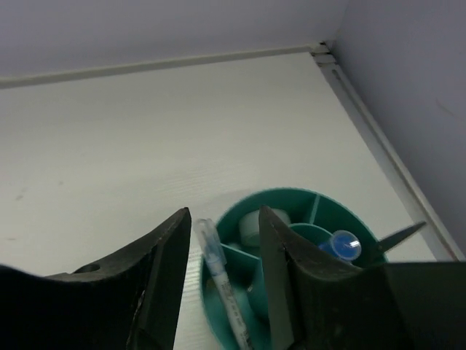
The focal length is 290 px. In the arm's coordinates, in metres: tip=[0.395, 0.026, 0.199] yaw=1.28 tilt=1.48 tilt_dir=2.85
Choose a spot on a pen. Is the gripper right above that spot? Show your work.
Pen: at (215, 257)
Going straight down, the gripper lands at: (224, 261)
Offset right in the picture ≈ -0.006 m
Offset up in the picture ≈ 0.002 m
Picture right, in the arm's axes = (cos(yaw), sin(yaw)) = (cos(1.28), sin(1.28)) = (0.287, 0.958)
Picture up, in the arm's axes = (-sin(yaw), cos(yaw)) = (-0.958, 0.287)
Move = offset right × picture right + offset up × picture up = -0.006 × (0.287, 0.958) + 0.002 × (-0.958, 0.287) = (-0.004, -0.005) m
Target = tip + move = (0.395, 0.026) + (-0.004, -0.005) = (0.391, 0.021) m
Length of the move = √((-0.004)² + (-0.005)²) = 0.006 m
Lined up (within 0.02 m)? 0.006 < 0.02, so yes
